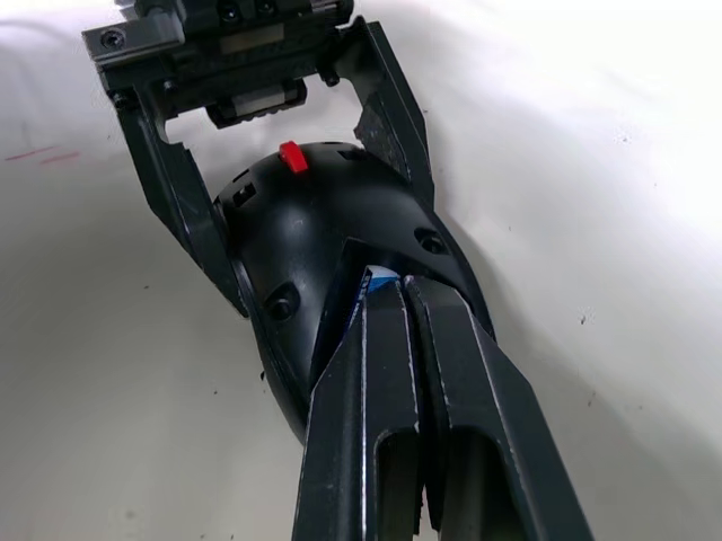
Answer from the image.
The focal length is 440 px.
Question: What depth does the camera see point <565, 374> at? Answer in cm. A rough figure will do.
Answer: Somewhere near 12 centimeters.

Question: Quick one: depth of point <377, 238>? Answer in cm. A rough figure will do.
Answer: 11 centimeters or so.

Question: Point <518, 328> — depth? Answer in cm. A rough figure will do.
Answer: Looks like 13 centimeters.

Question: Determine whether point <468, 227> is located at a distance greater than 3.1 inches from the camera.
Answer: yes

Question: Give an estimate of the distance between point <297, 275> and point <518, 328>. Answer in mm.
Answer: The distance is about 67 millimeters.

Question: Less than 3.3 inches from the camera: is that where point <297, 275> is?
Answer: no

